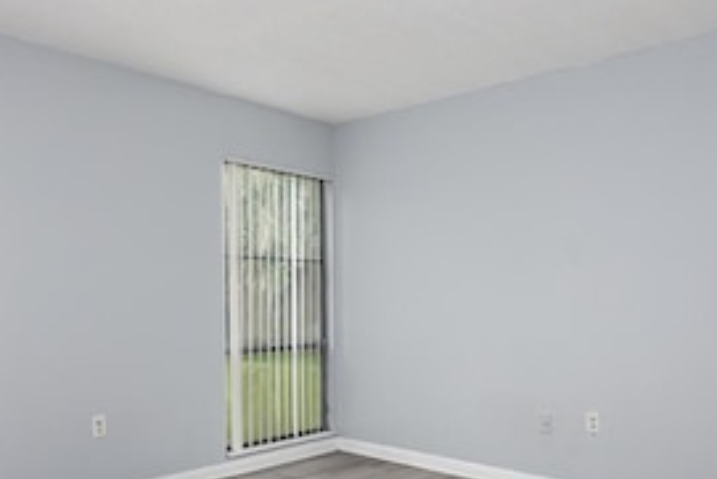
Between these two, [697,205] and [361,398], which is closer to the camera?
[697,205]

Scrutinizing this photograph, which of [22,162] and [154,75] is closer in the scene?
[22,162]

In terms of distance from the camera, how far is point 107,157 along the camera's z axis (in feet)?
13.2

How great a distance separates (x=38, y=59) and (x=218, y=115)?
1231mm

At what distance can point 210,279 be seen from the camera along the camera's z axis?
14.9 ft

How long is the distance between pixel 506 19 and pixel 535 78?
3.12 feet

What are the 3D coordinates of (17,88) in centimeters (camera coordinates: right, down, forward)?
(-185, -78, 366)

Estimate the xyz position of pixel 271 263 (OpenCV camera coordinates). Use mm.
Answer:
(-680, 221, 5085)

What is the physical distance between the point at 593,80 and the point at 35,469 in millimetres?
3944

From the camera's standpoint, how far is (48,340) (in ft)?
12.0

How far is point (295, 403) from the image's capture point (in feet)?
16.9

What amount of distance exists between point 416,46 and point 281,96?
1265 millimetres

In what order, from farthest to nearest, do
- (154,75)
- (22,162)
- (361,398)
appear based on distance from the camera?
(361,398)
(154,75)
(22,162)

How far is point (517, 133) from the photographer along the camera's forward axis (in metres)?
4.45

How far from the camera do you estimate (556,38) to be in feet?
12.4

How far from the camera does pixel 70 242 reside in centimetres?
380

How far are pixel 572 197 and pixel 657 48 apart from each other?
2.99 feet

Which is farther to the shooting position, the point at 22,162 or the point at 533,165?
the point at 533,165

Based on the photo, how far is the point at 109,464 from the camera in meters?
3.82

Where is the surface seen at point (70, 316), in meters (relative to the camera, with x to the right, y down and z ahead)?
(-1.68, 0.47, 3.76)

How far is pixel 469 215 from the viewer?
15.2 feet

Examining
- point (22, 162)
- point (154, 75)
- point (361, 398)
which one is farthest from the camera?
point (361, 398)

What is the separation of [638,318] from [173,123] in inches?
123
